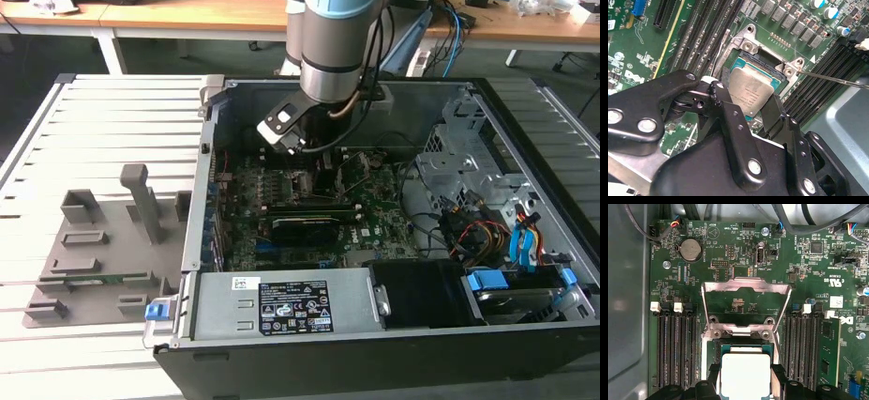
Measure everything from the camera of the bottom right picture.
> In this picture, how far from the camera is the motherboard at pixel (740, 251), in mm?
Somewhere near 168 mm.
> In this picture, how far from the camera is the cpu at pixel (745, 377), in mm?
Somewhere near 143 mm.
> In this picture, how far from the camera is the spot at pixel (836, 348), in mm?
Somewhere near 139 mm.
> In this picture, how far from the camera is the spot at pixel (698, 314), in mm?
Somewhere near 167 mm.
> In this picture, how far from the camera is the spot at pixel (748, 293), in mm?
Somewhere near 169 mm.
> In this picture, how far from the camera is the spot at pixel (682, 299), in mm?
Somewhere near 166 mm.
